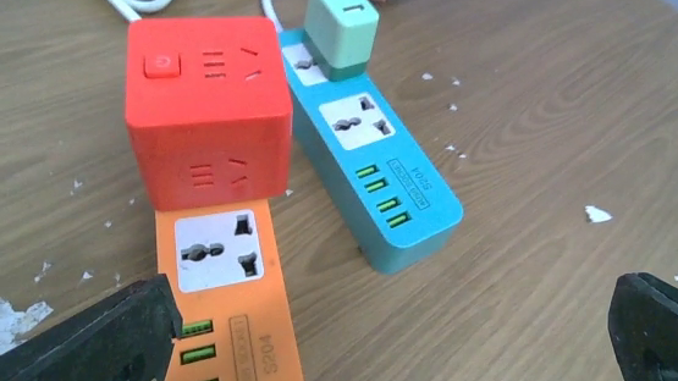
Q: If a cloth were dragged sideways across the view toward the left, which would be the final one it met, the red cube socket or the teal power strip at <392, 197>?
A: The red cube socket
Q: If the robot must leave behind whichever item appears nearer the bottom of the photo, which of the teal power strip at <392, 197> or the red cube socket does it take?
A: The red cube socket
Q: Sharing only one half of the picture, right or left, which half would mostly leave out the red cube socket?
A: Right
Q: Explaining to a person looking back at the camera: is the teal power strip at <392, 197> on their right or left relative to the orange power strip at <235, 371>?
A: Left
